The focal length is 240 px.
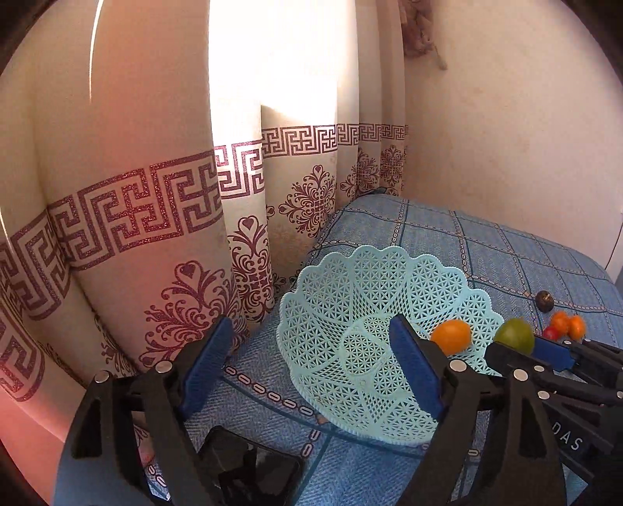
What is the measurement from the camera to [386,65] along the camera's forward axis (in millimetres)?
547

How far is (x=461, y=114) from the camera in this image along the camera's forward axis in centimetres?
79.3

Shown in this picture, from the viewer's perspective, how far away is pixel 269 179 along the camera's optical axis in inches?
15.17

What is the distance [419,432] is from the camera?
12.1cm

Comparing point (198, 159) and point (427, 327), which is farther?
point (427, 327)

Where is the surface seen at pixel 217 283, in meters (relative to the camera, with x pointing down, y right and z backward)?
(0.022, -0.070, -0.176)

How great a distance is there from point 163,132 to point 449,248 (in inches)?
16.58

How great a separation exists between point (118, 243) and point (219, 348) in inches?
3.98

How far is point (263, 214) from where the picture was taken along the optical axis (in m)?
0.232

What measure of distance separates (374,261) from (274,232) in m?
0.219

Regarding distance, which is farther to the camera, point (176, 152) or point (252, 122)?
point (252, 122)

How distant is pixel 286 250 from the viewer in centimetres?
45.2

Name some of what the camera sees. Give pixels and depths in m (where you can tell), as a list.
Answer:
- orange fruit [452, 337]: 0.184 m
- large green tomato [514, 334]
- pale turquoise lattice basket [346, 288]: 0.265 m
- patterned curtain [155, 194]: 0.121 m

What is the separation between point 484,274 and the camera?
1.005 ft

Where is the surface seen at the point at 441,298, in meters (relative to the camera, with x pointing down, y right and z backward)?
(0.050, 0.154, -0.244)

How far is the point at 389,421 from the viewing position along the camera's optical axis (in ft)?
0.475

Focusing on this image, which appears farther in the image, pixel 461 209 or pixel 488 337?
pixel 461 209

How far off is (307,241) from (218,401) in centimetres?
33.0
